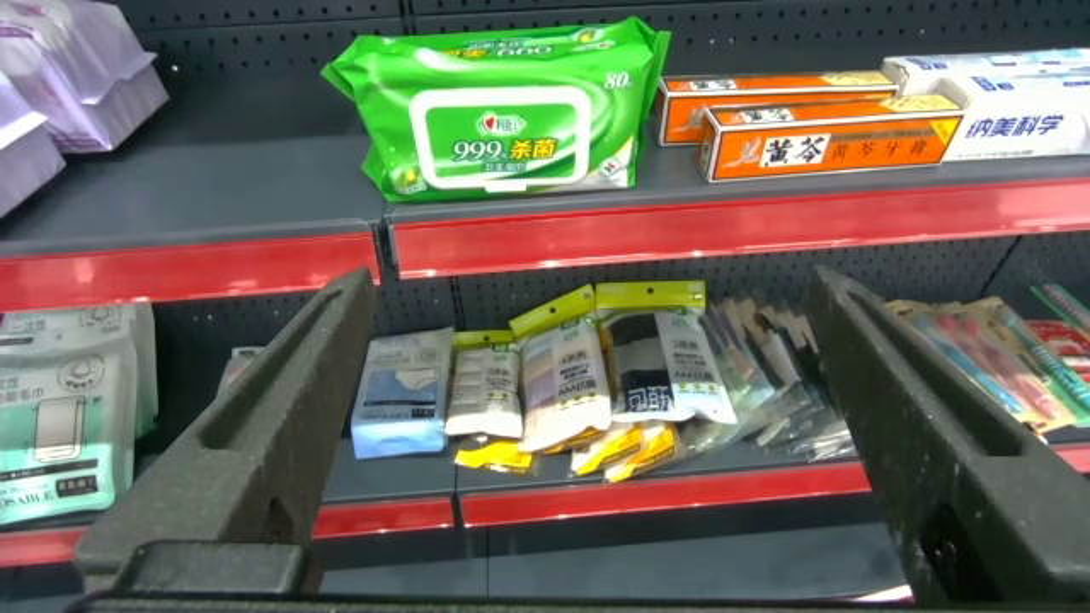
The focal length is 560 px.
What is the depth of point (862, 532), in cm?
103.1
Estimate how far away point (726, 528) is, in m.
1.023
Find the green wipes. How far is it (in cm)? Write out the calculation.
Position in the image: (496, 111)
Edge pixels: (363, 121), (648, 101)
Span in the image = sqrt((648 - 363)**2 + (121 - 101)**2) = 286 px
Real span ~ 18.4 cm
Distance = focal length * real span / span in the image = 560 * 18.4 / 286 = 36.0 cm
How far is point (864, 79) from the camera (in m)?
0.449
